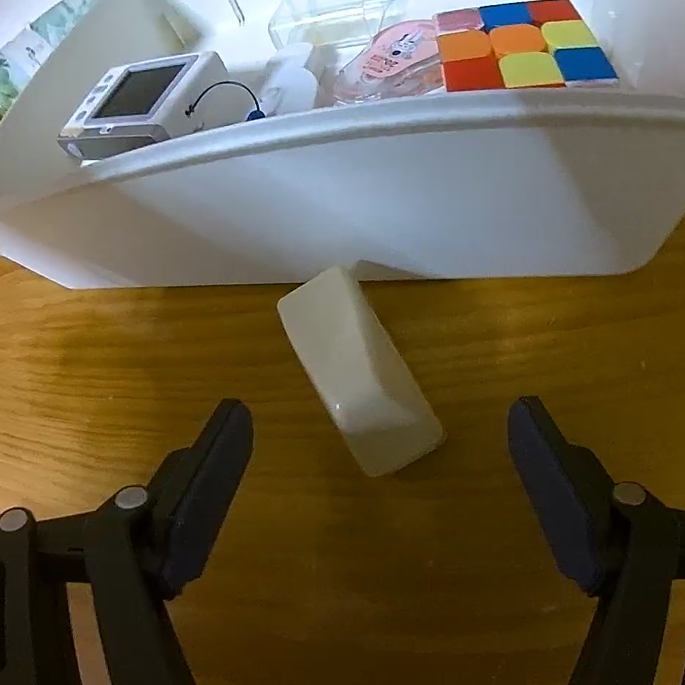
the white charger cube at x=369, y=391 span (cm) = 5.9
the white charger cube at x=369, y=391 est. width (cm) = 2.4
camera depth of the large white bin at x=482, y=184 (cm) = 10.0
